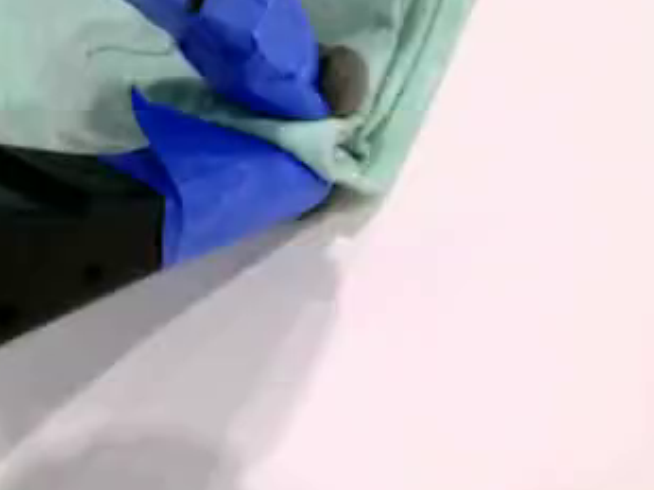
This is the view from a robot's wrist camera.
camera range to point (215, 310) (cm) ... 16
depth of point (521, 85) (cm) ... 15
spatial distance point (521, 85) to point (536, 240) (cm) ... 3
